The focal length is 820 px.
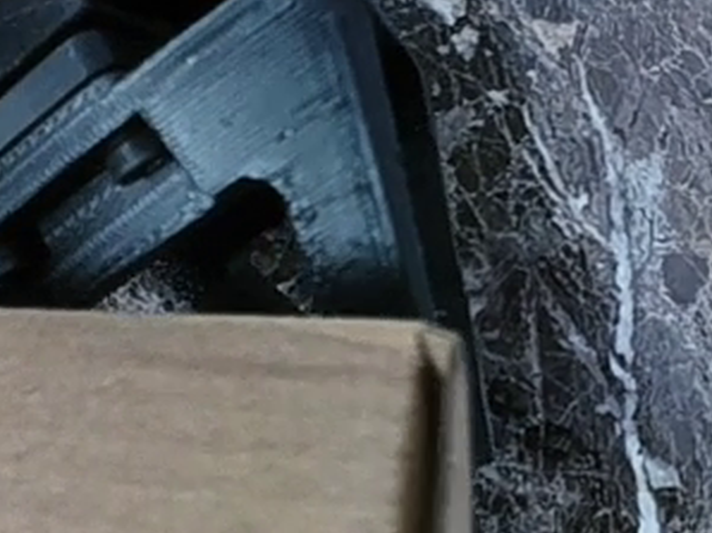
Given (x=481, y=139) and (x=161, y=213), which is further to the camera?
(x=481, y=139)

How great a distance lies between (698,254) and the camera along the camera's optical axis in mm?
234

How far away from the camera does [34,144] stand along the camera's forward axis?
7.7cm

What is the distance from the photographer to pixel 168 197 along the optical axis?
0.08 m

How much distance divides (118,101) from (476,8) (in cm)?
19.1

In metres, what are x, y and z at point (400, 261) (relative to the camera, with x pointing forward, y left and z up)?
(0.079, -0.004, 0.000)

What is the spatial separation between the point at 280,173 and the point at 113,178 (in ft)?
0.06

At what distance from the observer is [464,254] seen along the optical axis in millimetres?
228

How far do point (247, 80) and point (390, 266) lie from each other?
0.02 metres

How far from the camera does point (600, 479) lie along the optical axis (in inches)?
8.63

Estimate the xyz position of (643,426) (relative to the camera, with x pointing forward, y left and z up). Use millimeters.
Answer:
(223, -82, -47)

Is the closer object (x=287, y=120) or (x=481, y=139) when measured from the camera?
(x=287, y=120)

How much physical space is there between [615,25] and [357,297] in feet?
0.66

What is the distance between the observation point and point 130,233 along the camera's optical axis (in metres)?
0.08

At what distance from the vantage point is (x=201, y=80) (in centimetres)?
7.2

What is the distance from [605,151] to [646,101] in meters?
0.02

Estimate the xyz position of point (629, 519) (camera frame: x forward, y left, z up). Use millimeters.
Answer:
(217, -77, -73)

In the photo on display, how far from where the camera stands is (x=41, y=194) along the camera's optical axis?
0.08m

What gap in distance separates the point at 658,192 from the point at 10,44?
0.668 ft

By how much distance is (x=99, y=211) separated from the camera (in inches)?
3.29
